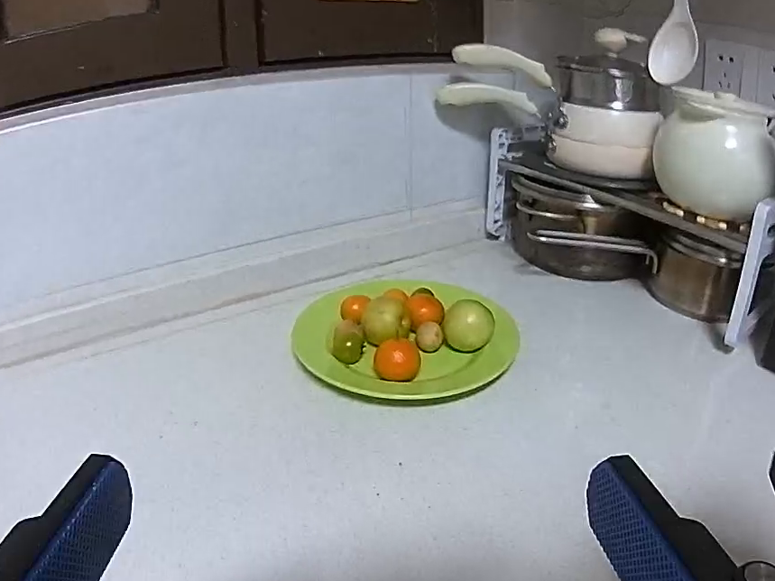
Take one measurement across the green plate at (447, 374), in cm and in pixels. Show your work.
Real span ≈ 22.1 cm
Edges: (291, 340), (519, 340)
Span in pixels = 519 - 291 = 228 px
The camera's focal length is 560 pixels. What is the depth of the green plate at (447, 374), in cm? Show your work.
Depth = focal length * real span / span in pixels = 560 * 22.1 / 228 = 54.3 cm
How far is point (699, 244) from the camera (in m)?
0.549
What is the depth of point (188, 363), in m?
0.537
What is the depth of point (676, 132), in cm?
50.3
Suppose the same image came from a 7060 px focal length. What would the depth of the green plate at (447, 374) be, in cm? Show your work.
Depth = focal length * real span / span in pixels = 7060 * 22.1 / 228 = 684.3 cm
